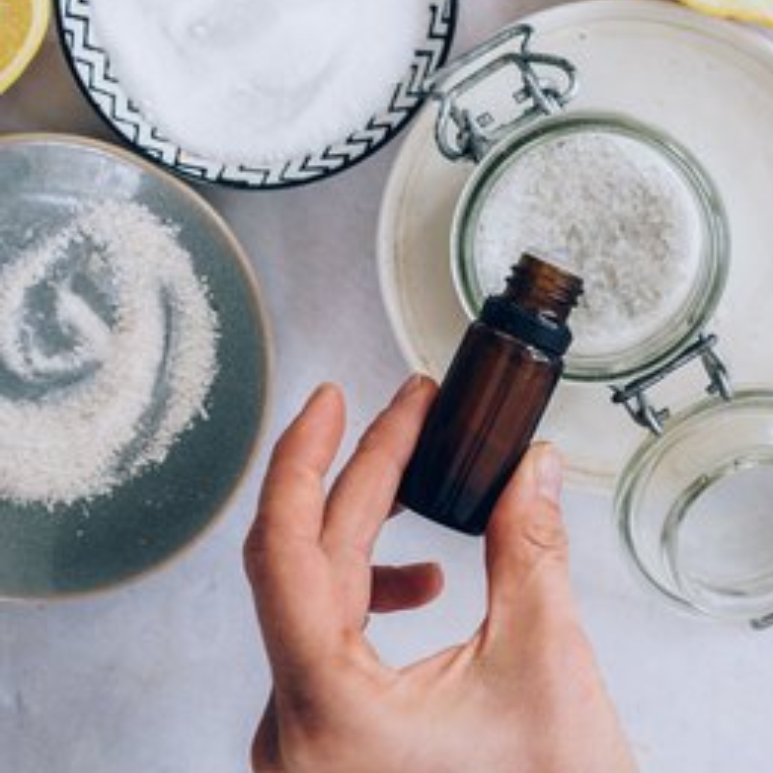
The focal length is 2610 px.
Question: distance from camera to the glass mason jar located at (703,457)?
1) 13 inches
2) 24 inches
3) 3 inches
4) 7 inches
Answer: 2)

Question: What distance separates point (768,457) from the camera?
1) 12 inches
2) 23 inches
Answer: 2)

Question: Along the viewing direction, how far away is the amber glass bottle located at (493,398)?
1) 22 inches
2) 16 inches
Answer: 1)

Question: What's the distance from my viewpoint to the white ceramic plate located at (753,182)?
1) 50 inches
2) 26 inches
Answer: 2)

Question: Where along the depth axis is point (217,111), counting from the camera?
1) 25 inches
2) 120 inches
3) 55 inches
Answer: 1)

Question: What is the true 3D distance from the glass mason jar located at (703,457) to the amber glass bottle located at (493,398)?
1) 3 inches
2) 4 inches
Answer: 1)

Question: What's the spatial distance between the white ceramic plate located at (753,182) and point (276,152)?
1) 9 inches
2) 16 inches
3) 5 inches
4) 29 inches
Answer: 3)

Question: depth from camera for point (516,590)
1) 22 inches
2) 16 inches
Answer: 1)

